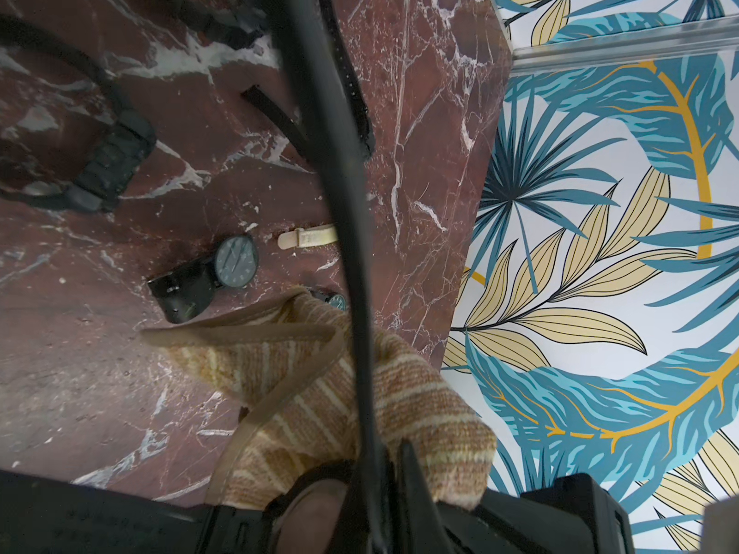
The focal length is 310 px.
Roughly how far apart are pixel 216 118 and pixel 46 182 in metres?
0.10

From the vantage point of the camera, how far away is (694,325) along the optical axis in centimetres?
48.2

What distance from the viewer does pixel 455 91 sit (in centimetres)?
46.9

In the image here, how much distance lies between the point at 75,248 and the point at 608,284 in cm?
71.9

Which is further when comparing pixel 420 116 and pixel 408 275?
pixel 408 275

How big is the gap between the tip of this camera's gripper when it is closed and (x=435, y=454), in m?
0.03

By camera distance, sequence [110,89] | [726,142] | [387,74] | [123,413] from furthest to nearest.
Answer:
[726,142] > [387,74] > [123,413] > [110,89]

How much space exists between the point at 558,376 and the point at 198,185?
67.3cm

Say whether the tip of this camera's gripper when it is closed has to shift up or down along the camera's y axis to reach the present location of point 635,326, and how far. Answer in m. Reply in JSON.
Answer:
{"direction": "down", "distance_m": 0.032}

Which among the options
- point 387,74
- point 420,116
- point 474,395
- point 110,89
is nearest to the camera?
point 110,89

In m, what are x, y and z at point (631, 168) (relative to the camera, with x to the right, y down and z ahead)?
(0.481, -0.187, 0.542)

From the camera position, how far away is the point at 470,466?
0.369 feet

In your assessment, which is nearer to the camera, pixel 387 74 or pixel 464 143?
pixel 387 74

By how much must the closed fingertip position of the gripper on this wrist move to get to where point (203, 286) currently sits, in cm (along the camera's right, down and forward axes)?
(-12.1, -4.4, 12.9)

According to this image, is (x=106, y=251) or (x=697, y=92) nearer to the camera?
(x=106, y=251)

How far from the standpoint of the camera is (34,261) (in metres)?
0.18

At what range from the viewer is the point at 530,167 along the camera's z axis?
647 mm

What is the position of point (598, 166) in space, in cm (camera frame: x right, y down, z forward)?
(44.3, -19.9, 57.3)

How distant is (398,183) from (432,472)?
35.3 centimetres

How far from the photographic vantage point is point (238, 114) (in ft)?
0.79

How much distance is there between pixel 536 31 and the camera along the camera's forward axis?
0.58 m

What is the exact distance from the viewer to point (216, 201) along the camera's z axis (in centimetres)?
24.2

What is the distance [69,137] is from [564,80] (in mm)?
776

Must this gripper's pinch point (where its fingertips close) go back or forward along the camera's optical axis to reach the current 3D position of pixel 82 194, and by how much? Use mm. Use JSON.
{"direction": "forward", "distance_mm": 57}

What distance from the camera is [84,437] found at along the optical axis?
0.703 ft

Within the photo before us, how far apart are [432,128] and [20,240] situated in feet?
1.40

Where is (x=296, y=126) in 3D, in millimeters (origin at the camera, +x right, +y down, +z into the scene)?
(-57, -112, 249)
